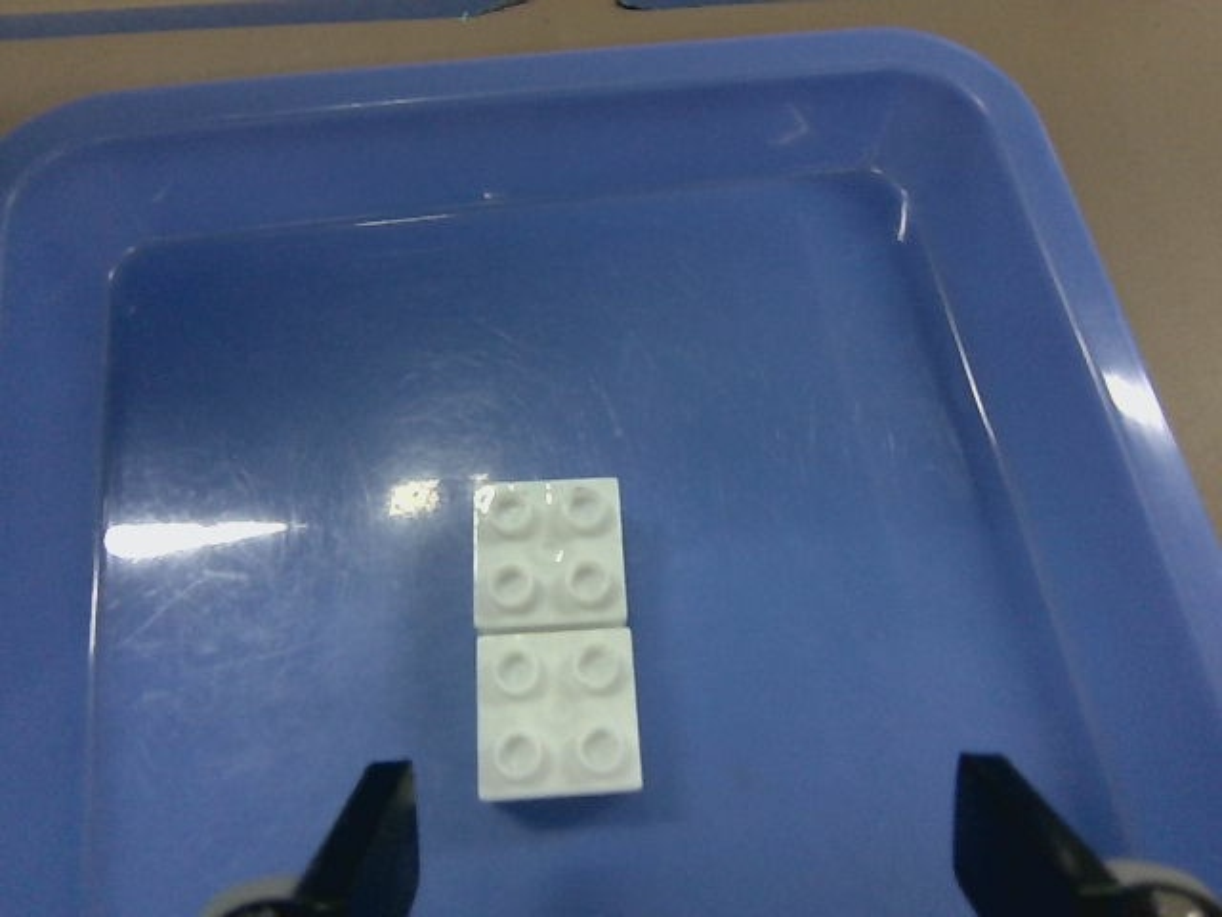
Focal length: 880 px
Carrying the block at (558, 692) to the tray at (770, 281) means a horizontal move to the right in the frame.
the on-screen vertical direction for getting the tray at (770, 281) to the block at (558, 692) is down
